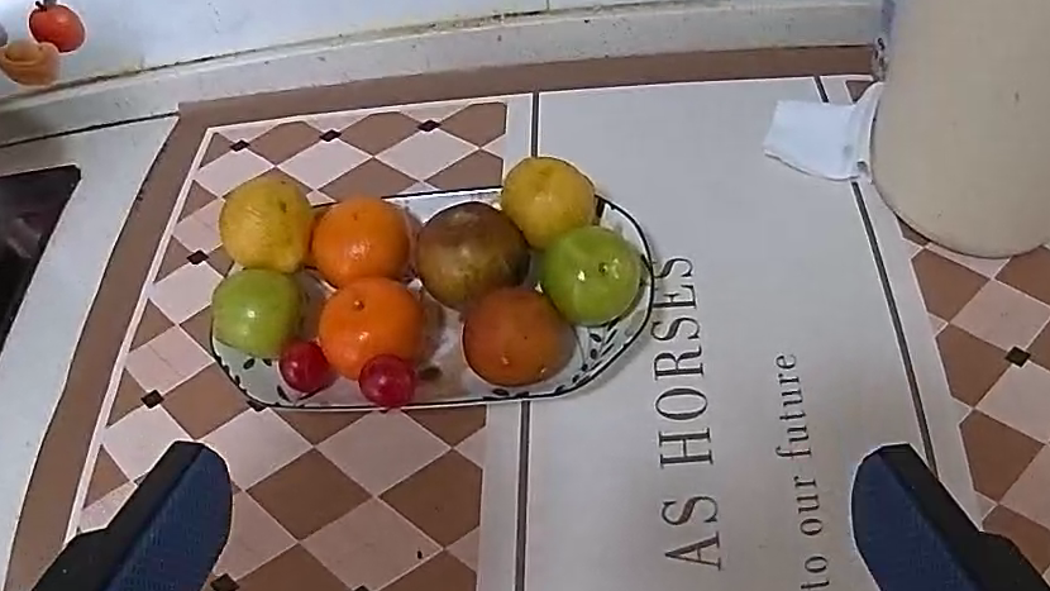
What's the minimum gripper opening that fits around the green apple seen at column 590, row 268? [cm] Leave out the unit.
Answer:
6
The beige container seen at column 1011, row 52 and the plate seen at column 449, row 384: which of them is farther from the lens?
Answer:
plate
